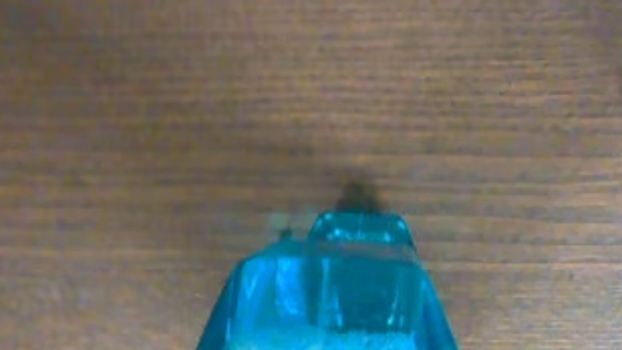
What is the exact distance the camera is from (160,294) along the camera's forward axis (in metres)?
0.205

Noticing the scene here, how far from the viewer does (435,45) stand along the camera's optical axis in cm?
19.6

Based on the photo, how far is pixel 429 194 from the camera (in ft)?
0.641

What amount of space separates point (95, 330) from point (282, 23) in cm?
11.2

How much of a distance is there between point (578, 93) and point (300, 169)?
0.279ft

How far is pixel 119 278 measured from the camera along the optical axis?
206 millimetres

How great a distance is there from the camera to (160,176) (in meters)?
0.205

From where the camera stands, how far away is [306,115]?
200 millimetres

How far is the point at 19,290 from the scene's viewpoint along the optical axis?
0.689ft

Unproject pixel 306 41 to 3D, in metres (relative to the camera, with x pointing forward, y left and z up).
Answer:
(0.201, 0.001, 0.039)

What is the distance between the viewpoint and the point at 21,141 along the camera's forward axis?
0.691 feet

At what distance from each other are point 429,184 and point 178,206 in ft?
0.253

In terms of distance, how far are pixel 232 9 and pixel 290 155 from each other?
47mm

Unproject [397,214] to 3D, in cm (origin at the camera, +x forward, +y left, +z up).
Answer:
(19.6, -2.6, -1.2)

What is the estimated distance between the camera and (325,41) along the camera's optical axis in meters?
0.200

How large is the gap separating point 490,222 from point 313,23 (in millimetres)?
79

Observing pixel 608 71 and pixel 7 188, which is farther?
pixel 7 188

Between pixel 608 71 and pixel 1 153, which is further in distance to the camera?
pixel 1 153

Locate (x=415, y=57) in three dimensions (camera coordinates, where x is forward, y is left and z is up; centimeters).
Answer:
(19.7, -3.1, 3.4)
